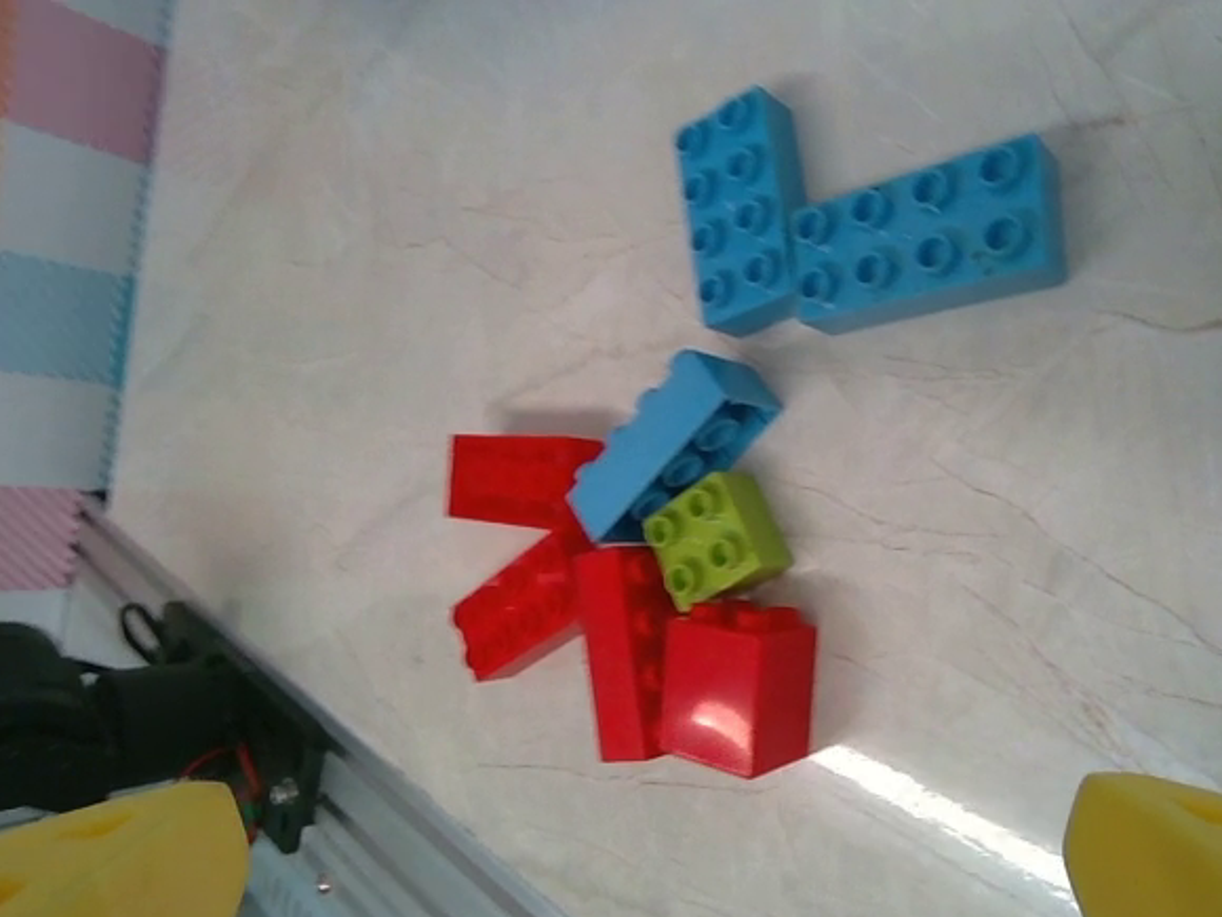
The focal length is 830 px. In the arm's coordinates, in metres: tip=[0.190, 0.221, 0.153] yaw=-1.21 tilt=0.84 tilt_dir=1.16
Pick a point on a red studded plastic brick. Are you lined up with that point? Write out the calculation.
Red studded plastic brick: at (740, 658)
Going straight down, the gripper lands at: (1015, 688)
Gap right in the picture ≈ -0.060 m
Gap up in the picture ≈ 0.007 m
Picture right, in the arm's axes = (cos(yaw), sin(yaw)) = (cos(-1.21), sin(-1.21)) = (0.353, -0.936)
Picture up, in the arm's axes = (-sin(yaw), cos(yaw)) = (0.936, 0.353)
Move = gap right · picture right + gap up · picture up = -0.060 · (0.353, -0.936) + 0.007 · (0.936, 0.353) = (-0.015, 0.059) m
Target = tip + move = (0.190, 0.221) + (-0.015, 0.059) = (0.175, 0.280) m
Distance to move = √((-0.015)² + 0.059²) = 0.061 m
Lined up (within 0.02 m)? 0.061 ≥ 0.02, so no
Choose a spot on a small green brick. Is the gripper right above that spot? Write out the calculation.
Small green brick: at (717, 542)
Going straight down, the gripper lands at: (1015, 688)
Gap right in the picture ≈ -0.072 m
Gap up in the picture ≈ 0.038 m
Picture right, in the arm's axes = (cos(yaw), sin(yaw)) = (cos(-1.21), sin(-1.21)) = (0.353, -0.936)
Picture up, in the arm's axes = (-sin(yaw), cos(yaw)) = (0.936, 0.353)
Move = gap right · picture right + gap up · picture up = -0.072 · (0.353, -0.936) + 0.038 · (0.936, 0.353) = (0.010, 0.081) m
Target = tip + move = (0.190, 0.221) + (0.010, 0.081) = (0.200, 0.302) m
Distance to move = √(0.010² + 0.081²) = 0.082 m
Lined up (within 0.02 m)? 0.082 ≥ 0.02, so no
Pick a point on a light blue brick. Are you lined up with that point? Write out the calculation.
Light blue brick: at (966, 230)
Going straight down, the gripper lands at: (1015, 688)
Gap right in the picture ≈ 0.000 m
Gap up in the picture ≈ 0.109 m
Picture right, in the arm's axes = (cos(yaw), sin(yaw)) = (cos(-1.21), sin(-1.21)) = (0.353, -0.936)
Picture up, in the arm's axes = (-sin(yaw), cos(yaw)) = (0.936, 0.353)
Move = gap right · picture right + gap up · picture up = 0.000 · (0.353, -0.936) + 0.109 · (0.936, 0.353) = (0.102, 0.038) m
Target = tip + move = (0.190, 0.221) + (0.102, 0.038) = (0.292, 0.259) m
Distance to move = √(0.102² + 0.038²) = 0.109 m
Lined up (within 0.02 m)? 0.109 ≥ 0.02, so no
